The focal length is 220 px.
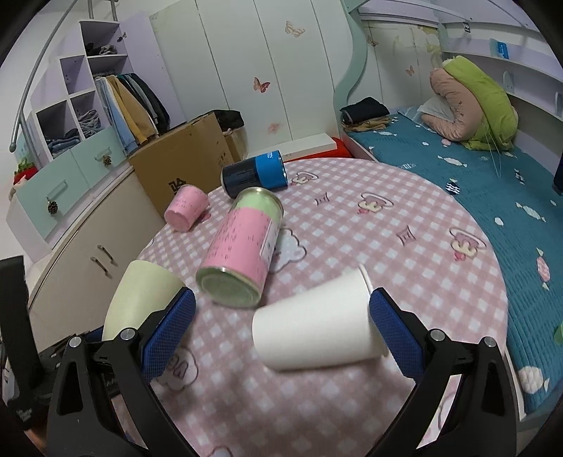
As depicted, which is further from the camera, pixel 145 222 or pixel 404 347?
pixel 145 222

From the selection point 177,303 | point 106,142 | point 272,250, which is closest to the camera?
point 177,303

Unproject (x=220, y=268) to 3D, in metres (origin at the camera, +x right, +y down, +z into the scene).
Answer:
(-0.052, 0.034, 0.181)

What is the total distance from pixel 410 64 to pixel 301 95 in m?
0.994

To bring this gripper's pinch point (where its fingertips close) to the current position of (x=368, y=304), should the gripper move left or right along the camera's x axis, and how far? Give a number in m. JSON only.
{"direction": "right", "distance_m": 0.050}

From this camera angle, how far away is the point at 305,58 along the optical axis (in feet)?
3.903

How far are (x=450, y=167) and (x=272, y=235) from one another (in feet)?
3.270

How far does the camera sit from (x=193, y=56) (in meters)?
1.104

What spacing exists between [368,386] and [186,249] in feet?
1.036

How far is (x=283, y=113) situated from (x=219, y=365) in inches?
63.96

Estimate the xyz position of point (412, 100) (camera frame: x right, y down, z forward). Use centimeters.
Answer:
(109.4, -107.8, 133.3)

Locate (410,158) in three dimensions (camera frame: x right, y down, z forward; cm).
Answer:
(63.4, -34.8, 89.5)

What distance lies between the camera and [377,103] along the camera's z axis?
1.196 metres

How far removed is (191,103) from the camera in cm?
133.1

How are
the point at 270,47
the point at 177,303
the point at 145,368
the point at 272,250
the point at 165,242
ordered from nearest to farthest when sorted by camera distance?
the point at 145,368 < the point at 177,303 < the point at 272,250 < the point at 165,242 < the point at 270,47

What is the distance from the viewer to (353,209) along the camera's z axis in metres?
0.291

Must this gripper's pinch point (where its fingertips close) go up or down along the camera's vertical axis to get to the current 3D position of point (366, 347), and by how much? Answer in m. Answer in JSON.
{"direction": "down", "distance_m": 0.038}

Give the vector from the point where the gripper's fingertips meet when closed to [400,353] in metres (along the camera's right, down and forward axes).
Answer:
(0.049, 0.016, -0.058)

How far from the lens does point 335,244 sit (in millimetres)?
254

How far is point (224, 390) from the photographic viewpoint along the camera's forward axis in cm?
15.1

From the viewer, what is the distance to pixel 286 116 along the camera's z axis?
4.835 ft

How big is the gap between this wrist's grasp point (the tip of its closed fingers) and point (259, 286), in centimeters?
7.2

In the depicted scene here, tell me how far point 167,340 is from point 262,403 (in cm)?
11.7

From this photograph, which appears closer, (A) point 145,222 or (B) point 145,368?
(B) point 145,368

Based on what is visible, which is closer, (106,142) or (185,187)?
(185,187)

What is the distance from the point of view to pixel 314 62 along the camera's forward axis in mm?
1207

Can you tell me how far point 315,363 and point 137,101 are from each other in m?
1.512
